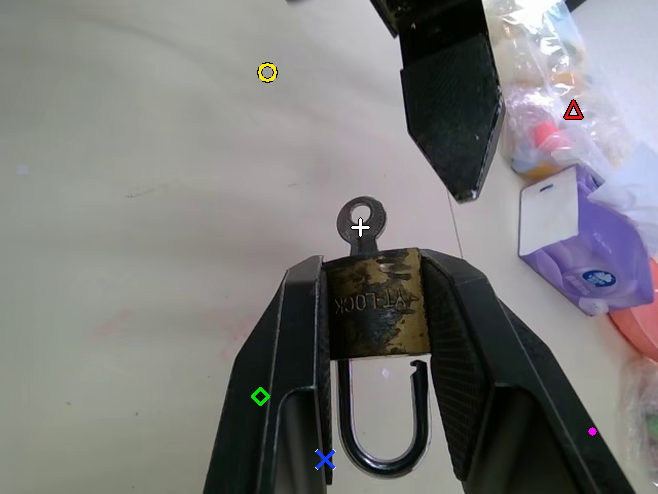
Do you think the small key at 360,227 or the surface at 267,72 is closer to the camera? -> small key at 360,227
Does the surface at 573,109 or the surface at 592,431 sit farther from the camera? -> surface at 573,109
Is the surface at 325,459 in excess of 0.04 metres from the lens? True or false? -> true
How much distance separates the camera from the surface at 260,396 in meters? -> 0.060
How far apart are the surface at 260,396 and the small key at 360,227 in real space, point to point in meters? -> 0.060
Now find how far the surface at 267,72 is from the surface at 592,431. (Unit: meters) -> 0.273
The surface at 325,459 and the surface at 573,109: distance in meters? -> 0.512
